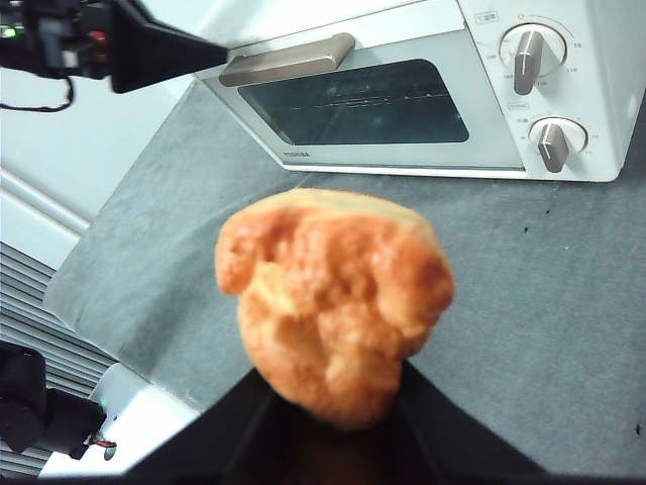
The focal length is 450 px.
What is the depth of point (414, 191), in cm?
46.7
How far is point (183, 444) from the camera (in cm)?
7.4
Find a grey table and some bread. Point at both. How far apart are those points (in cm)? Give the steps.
Grey table: pixel (546, 304), depth: about 33.8 cm
Bread: pixel (334, 300), depth: about 8.1 cm
Gap across the image: about 16.3 cm
Depth gap = 33.8 - 8.1 = 25.7 cm
Total distance = sqrt(gap across the image^2 + depth gap^2) = sqrt(16.3^2 + 25.7^2) = 30.4 cm
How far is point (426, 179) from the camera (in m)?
0.466
